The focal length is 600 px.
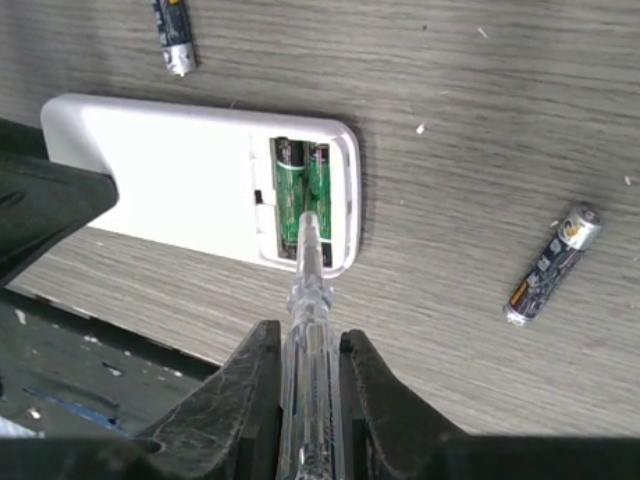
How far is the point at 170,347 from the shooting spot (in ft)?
0.971

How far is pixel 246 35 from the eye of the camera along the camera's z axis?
0.669 feet

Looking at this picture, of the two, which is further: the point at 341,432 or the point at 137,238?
the point at 137,238

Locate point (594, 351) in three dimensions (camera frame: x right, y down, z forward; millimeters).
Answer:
(89, 36, 191)

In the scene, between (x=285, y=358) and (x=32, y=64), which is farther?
(x=32, y=64)

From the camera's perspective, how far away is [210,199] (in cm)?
22.0

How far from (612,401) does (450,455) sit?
0.618ft

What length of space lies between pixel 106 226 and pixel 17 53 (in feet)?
0.275

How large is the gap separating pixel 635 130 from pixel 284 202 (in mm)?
109

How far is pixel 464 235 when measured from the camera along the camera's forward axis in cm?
19.7

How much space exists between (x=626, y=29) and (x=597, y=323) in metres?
0.087

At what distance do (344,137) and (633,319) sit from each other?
0.345 feet

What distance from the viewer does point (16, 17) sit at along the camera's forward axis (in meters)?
0.250

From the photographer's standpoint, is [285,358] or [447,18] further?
[447,18]

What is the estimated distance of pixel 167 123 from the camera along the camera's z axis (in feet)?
0.705

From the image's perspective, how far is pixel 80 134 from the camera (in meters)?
0.235

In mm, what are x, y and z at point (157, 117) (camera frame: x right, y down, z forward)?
(-58, -43, 216)

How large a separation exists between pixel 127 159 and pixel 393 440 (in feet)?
0.599

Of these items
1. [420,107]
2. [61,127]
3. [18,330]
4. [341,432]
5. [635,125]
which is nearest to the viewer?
[341,432]

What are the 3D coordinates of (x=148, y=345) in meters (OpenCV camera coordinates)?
(-0.088, 0.054, 0.305)

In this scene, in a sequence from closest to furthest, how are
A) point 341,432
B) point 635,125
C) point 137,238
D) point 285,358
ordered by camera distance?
point 341,432
point 285,358
point 635,125
point 137,238

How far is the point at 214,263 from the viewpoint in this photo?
0.837 ft

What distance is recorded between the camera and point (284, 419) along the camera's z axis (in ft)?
0.358
